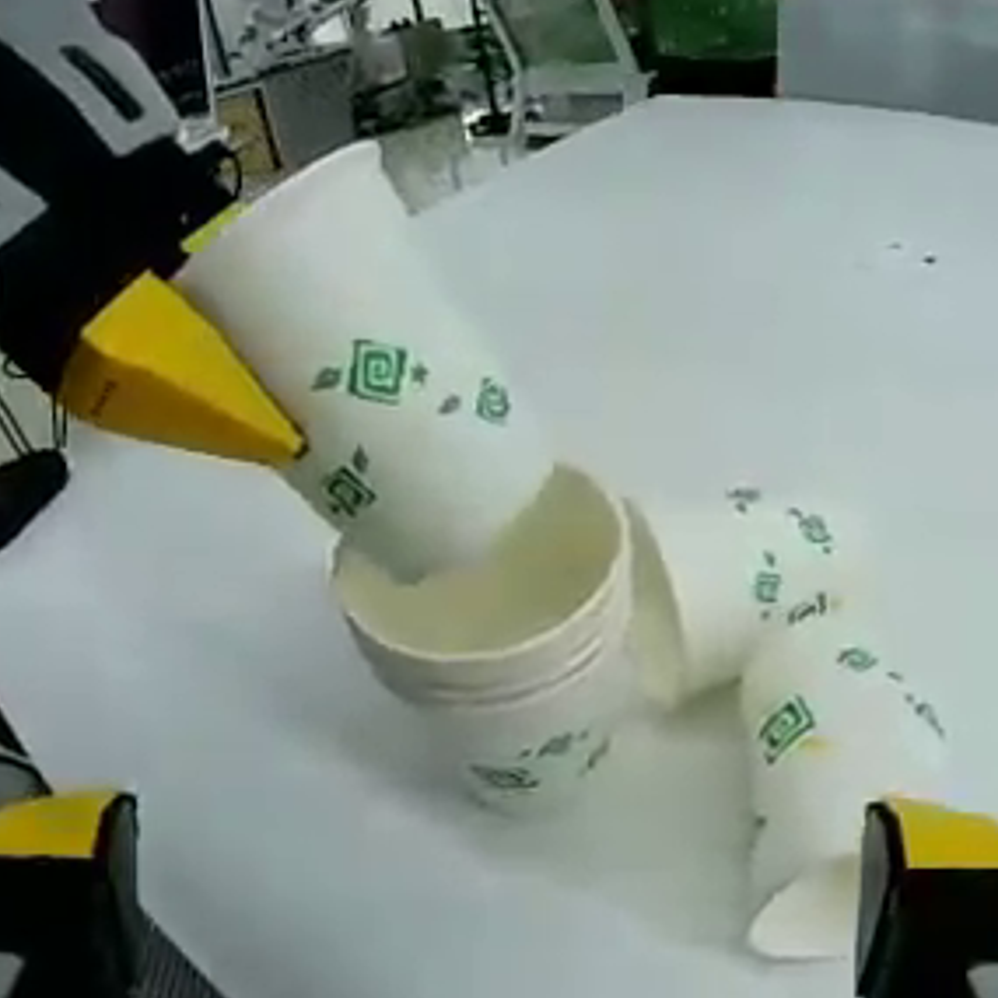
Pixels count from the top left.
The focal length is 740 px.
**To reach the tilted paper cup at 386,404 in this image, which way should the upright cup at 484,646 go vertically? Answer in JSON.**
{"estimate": "up"}

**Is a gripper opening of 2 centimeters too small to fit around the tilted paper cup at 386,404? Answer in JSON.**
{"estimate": true}

